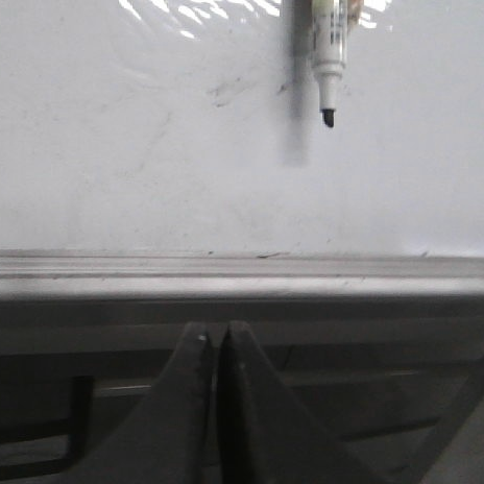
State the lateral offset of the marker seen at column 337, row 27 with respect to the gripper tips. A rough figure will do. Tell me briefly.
55 mm to the right or so.
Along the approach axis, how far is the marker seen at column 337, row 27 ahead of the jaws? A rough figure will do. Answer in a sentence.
That'd be 143 mm.
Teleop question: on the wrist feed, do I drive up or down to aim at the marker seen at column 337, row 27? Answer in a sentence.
The gripper should go up.
